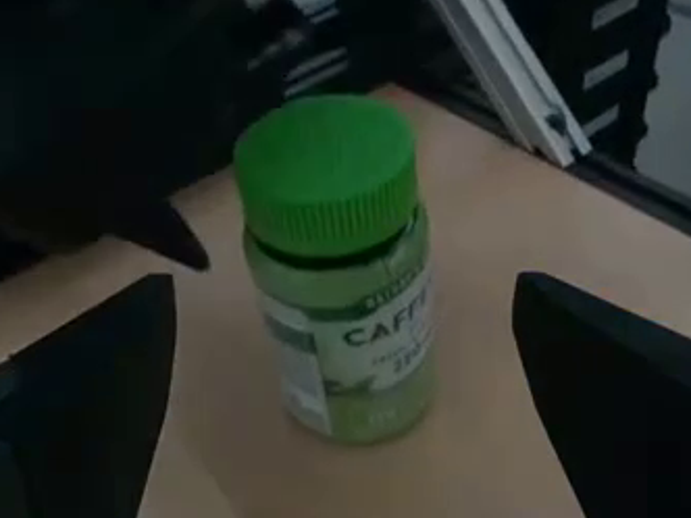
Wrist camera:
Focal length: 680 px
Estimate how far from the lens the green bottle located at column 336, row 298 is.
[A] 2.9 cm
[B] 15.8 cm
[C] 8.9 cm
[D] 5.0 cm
B
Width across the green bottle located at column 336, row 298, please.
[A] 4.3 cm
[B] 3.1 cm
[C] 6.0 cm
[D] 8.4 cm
A
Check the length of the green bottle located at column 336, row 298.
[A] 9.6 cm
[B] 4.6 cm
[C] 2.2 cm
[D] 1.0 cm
A
